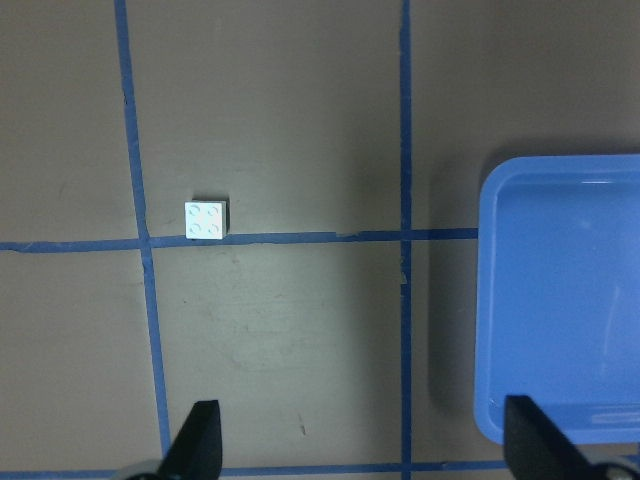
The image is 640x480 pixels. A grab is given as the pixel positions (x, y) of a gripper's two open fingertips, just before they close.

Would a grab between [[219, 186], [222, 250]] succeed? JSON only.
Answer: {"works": true}

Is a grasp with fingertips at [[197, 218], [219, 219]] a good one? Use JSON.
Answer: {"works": false, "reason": "too_narrow"}

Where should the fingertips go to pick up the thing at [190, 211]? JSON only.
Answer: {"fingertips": [[178, 218], [238, 219]]}

